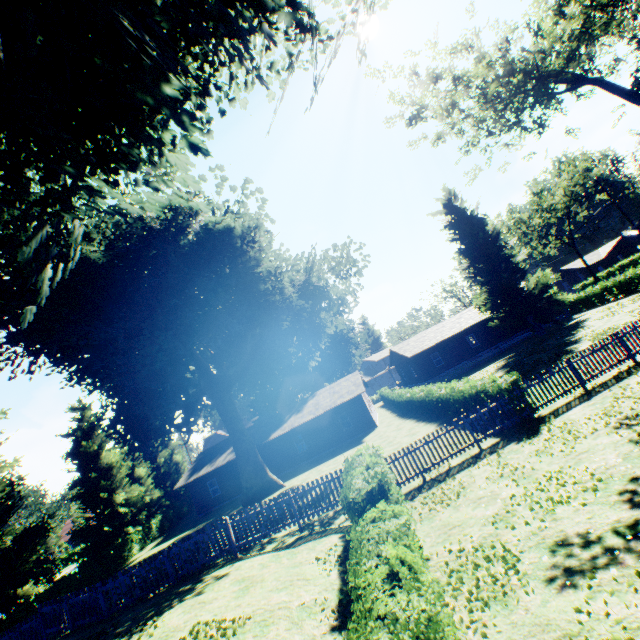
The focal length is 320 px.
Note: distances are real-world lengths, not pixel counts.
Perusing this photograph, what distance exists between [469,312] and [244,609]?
42.5 meters

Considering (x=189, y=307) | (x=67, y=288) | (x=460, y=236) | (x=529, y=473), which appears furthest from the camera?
(x=460, y=236)

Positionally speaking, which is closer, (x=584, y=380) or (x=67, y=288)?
(x=584, y=380)

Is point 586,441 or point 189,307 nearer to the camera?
point 586,441

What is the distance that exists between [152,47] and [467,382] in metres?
18.3

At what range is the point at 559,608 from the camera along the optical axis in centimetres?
484

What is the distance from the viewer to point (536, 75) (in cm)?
1515

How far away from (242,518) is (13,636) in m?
13.5

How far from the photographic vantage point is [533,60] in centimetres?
1619

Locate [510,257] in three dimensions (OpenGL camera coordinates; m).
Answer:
(21.02, 6.90, -35.31)

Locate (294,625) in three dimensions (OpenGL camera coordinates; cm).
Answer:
(-50, -601, -629)

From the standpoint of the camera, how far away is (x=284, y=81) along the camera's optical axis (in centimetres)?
936

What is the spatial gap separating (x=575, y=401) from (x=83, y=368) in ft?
98.7

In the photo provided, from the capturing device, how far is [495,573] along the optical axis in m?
6.11

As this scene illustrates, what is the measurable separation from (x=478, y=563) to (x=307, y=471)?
2190 centimetres

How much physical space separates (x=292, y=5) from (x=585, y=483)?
1030 cm

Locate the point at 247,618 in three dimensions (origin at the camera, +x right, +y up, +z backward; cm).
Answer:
(-151, -623, -668)

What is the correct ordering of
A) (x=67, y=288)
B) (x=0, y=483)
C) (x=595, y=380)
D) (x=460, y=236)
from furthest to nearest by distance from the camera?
1. (x=460, y=236)
2. (x=0, y=483)
3. (x=67, y=288)
4. (x=595, y=380)

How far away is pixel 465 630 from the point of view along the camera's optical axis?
5.20 meters

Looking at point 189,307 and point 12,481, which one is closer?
point 189,307

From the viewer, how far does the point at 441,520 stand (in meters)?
8.89

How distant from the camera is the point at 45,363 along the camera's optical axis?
14.3 m

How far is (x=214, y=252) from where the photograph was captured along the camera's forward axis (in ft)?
69.9
